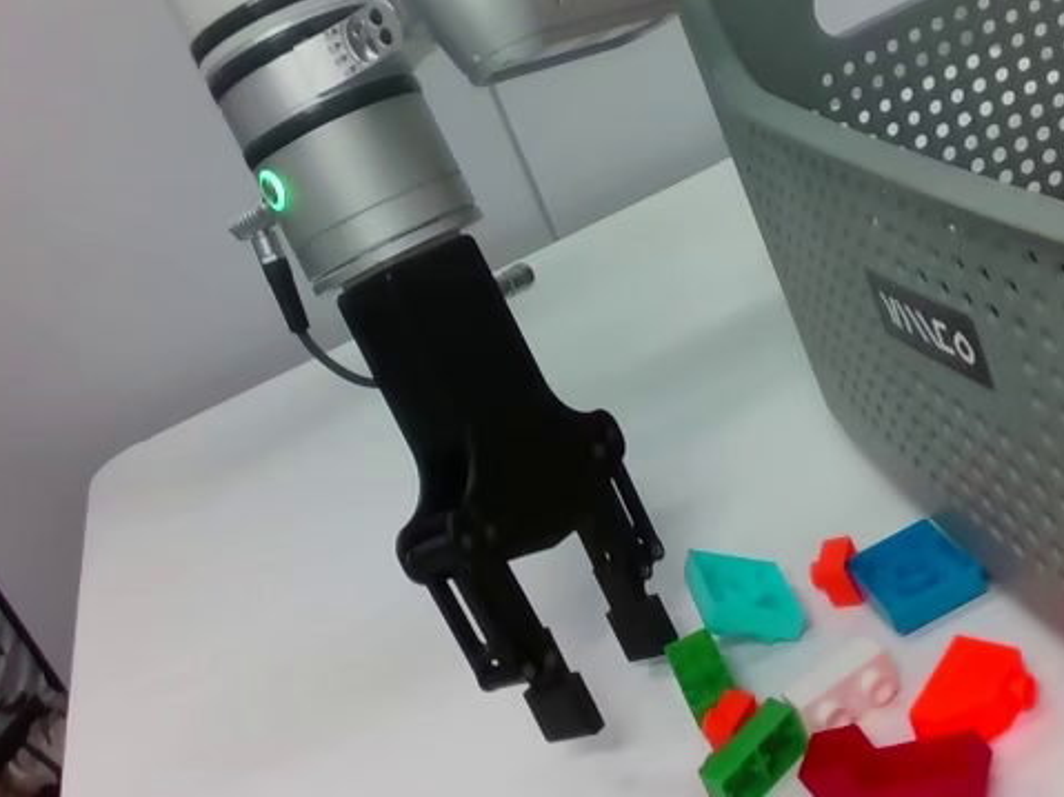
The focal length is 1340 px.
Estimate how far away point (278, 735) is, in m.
0.49
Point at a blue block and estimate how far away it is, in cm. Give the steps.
Position in the image: (916, 576)
Endpoints: (870, 601), (962, 551)
Size in the image = sqrt((962 - 870)^2 + (601 - 551)^2) = 105 px
Actual size ≈ 3.4 cm
Distance from the camera = focal length * actual size / size in the image = 1340 * 3.4 / 105 = 43.4 cm
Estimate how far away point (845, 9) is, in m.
0.86
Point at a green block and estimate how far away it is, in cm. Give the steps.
Position in the image: (703, 676)
Endpoints: (685, 639), (716, 703)
Size in the image = sqrt((716 - 685)^2 + (703 - 639)^2) = 71 px
Actual size ≈ 2.1 cm
Distance from the camera = focal length * actual size / size in the image = 1340 * 2.1 / 71 = 39.6 cm
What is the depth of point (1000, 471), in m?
0.36
